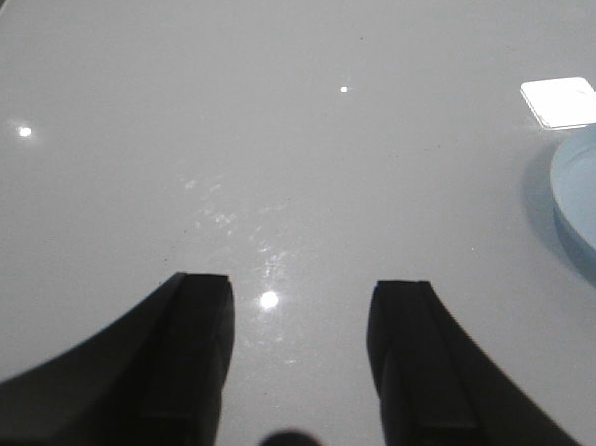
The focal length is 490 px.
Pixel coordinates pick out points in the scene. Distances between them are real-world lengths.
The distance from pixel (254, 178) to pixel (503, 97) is 0.260 m.
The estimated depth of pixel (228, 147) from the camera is 0.464 m.
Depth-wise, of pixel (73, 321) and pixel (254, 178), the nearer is pixel (73, 321).
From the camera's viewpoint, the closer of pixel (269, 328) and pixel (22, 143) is pixel (269, 328).
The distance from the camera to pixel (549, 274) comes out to 0.355 m.
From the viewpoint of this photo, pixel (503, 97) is 0.481 m away.
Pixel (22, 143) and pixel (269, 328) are 0.327 m apart.
